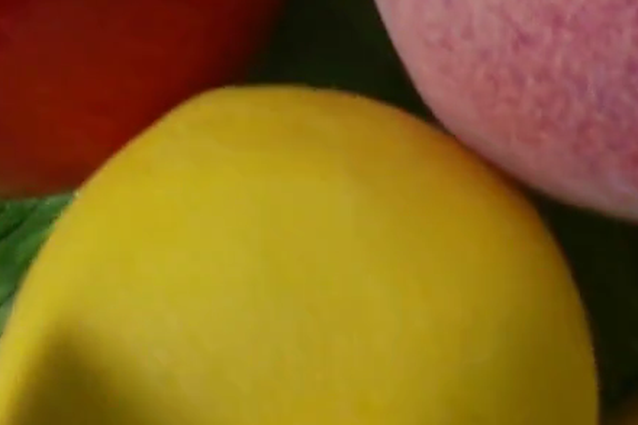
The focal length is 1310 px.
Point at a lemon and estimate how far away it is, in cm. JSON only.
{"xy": [292, 380], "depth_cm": 11.4}
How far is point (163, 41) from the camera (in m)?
0.152
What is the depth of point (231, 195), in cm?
12.3
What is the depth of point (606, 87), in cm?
12.3
